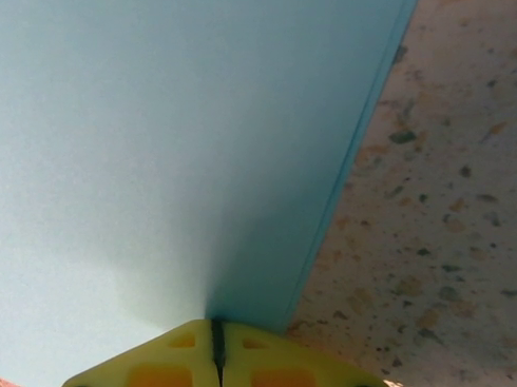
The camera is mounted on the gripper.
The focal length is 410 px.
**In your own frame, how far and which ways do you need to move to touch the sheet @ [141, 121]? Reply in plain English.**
1.5 centimetres to the left, 5.0 centimetres up and 0.6 centimetres forward, gripper frame.

